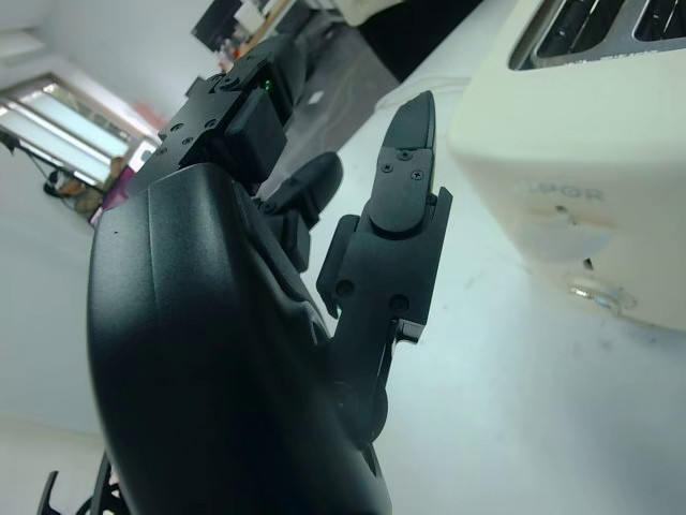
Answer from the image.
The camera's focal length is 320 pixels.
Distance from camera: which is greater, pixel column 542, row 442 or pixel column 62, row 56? pixel column 62, row 56
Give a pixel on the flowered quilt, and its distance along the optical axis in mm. not in frame
